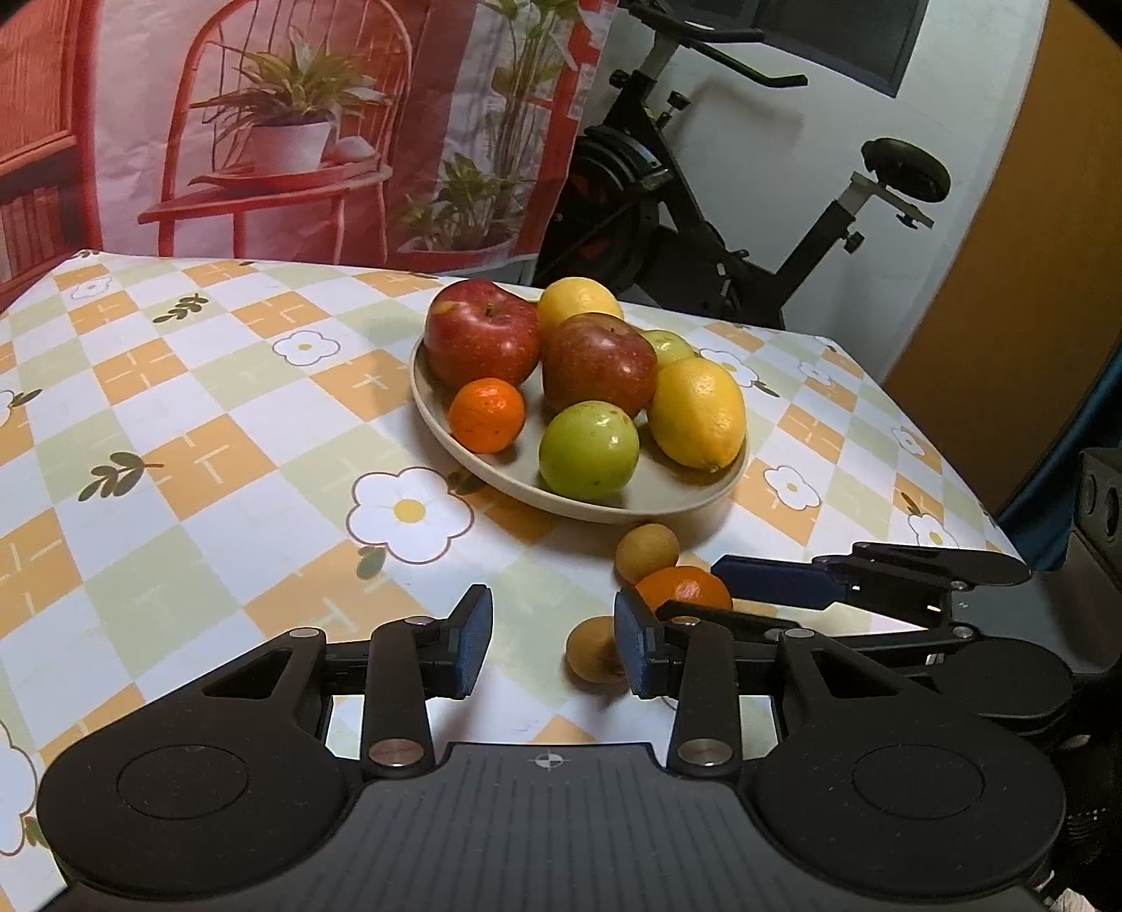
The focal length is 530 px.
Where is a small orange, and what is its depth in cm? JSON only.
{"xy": [489, 410], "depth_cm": 24.3}
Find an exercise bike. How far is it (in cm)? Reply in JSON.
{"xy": [605, 232], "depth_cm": 124.2}
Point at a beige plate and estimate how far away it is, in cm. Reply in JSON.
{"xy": [660, 489], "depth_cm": 27.5}
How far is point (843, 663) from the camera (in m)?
0.080
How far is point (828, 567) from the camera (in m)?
0.189
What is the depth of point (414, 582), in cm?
20.3
